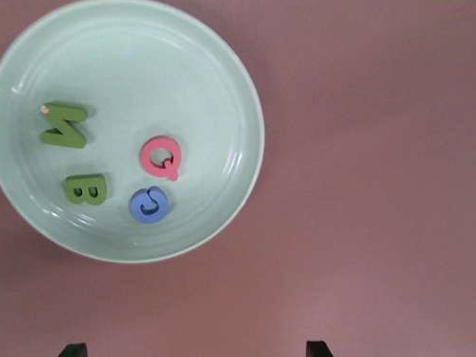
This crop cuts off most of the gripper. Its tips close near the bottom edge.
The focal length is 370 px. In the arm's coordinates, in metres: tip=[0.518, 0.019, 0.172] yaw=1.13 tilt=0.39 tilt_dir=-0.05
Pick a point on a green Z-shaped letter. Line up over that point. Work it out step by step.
Green Z-shaped letter: pixel (65, 136)
Spot straight below the gripper: (174, 190)
Offset right in the image ≈ -0.077 m
Offset up in the image ≈ 0.054 m
Image right, in the arm's axes = (cos(yaw), sin(yaw)) = (cos(1.13), sin(1.13)) = (0.427, 0.904)
Image up, in the arm's axes = (-sin(yaw), cos(yaw)) = (-0.904, 0.427)
Move = offset right * image right + offset up * image up = -0.077 * (0.427, 0.904) + 0.054 * (-0.904, 0.427) = (-0.082, -0.047) m
Goal = tip + move = (0.518, 0.019) + (-0.082, -0.047) = (0.436, -0.028) m
Length of the move = sqrt((-0.082)^2 + (-0.047)^2) = 0.095 m
Lined up before the move (within 0.02 m)? 0.095 >= 0.02, so no
